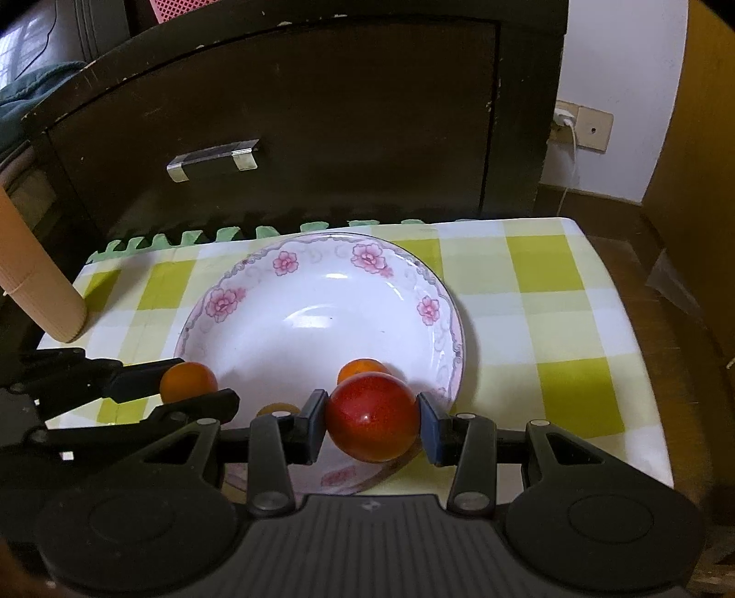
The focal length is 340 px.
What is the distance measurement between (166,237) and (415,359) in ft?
1.01

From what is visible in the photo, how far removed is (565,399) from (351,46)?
0.27m

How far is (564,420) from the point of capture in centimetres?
17.9

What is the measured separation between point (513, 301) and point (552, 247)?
0.07 m

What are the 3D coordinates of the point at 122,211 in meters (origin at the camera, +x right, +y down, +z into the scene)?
(-0.283, -0.123, 0.303)

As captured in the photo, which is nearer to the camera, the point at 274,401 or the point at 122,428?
the point at 122,428

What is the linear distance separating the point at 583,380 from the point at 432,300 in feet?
0.38

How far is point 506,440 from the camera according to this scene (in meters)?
0.09

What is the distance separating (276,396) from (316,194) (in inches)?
6.83

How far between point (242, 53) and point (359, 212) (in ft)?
0.56

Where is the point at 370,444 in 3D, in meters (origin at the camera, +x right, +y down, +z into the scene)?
(0.000, 0.045, 0.119)

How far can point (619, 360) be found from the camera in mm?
192

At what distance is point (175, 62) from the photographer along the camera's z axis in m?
0.18

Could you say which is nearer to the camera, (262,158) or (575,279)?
(575,279)

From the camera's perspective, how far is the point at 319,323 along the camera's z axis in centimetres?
23.4

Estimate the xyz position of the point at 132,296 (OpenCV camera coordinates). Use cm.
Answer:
(-23.6, -2.3, 28.2)

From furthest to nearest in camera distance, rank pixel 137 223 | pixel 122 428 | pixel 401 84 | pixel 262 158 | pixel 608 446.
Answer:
pixel 137 223, pixel 262 158, pixel 401 84, pixel 608 446, pixel 122 428

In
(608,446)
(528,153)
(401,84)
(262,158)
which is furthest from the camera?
(262,158)

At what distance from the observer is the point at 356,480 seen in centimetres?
15.3

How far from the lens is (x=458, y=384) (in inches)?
6.62

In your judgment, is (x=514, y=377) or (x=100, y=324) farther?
(x=100, y=324)

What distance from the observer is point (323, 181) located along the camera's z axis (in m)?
0.27

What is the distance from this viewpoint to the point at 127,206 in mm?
297
